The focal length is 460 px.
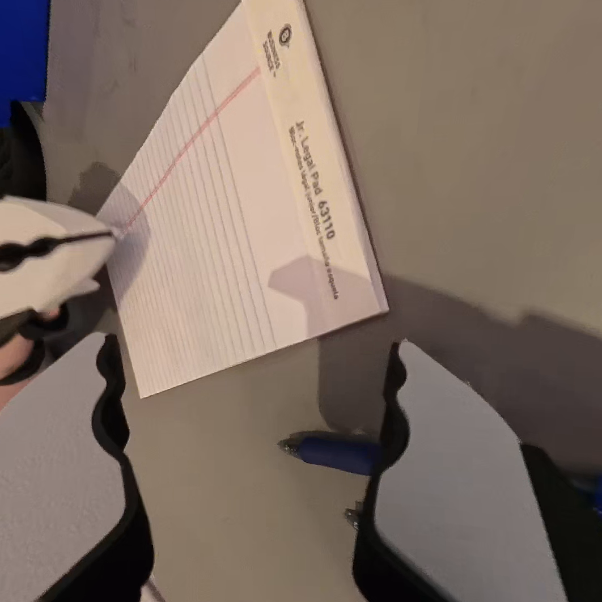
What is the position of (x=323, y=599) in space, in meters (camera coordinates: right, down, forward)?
(0.010, 0.134, 0.186)

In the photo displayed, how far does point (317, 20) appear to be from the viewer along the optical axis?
0.555 feet

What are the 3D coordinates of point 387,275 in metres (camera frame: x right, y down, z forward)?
(0.027, -0.006, 0.155)

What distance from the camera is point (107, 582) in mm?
58

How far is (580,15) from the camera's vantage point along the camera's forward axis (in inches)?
4.62

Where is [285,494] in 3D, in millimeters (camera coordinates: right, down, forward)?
(-8, 91, 198)

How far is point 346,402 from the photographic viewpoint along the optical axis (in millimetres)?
170

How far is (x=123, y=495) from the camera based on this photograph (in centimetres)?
6.8

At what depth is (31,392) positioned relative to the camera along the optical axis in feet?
0.30

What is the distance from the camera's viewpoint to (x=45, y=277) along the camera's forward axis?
0.753 feet

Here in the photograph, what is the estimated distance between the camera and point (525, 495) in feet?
0.25

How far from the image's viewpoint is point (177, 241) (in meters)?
0.24
